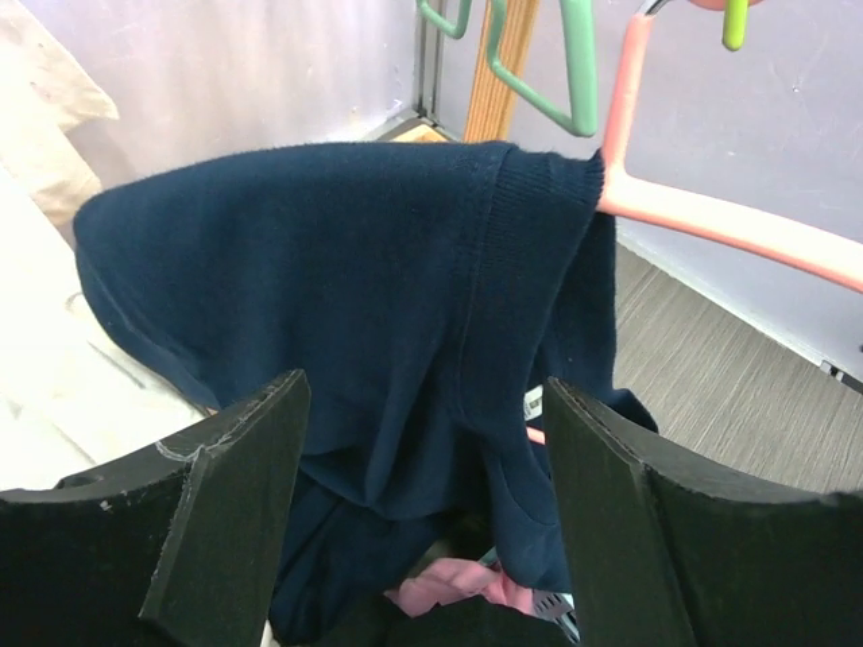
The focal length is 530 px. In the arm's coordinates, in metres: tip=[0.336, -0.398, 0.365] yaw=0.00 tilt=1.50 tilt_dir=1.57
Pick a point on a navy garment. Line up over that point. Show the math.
Navy garment: at (433, 279)
Going straight down, the gripper lands at: (407, 575)
Gap right in the image ≈ 0.001 m
Gap up in the image ≈ 0.018 m
Image right, in the arm's axes = (cos(yaw), sin(yaw)) = (cos(0.00), sin(0.00)) = (1.000, 0.000)
Image up, in the arm's axes = (-sin(yaw), cos(yaw)) = (0.000, 1.000)
Move = gap right * image right + gap up * image up = 0.001 * (1.000, 0.000) + 0.018 * (0.000, 1.000) = (0.001, 0.018) m
Goal = tip + move = (0.336, -0.398) + (0.001, 0.018) = (0.337, -0.380) m
Length of the move = sqrt(0.001^2 + 0.018^2) = 0.018 m
Already lined up (within 0.02 m)? 0.018 < 0.02, so yes
